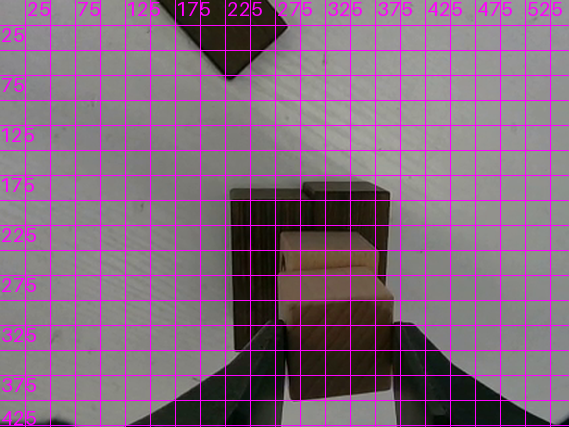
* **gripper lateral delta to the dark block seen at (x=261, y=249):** 1.2 in left
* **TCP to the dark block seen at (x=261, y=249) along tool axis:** 1.7 in
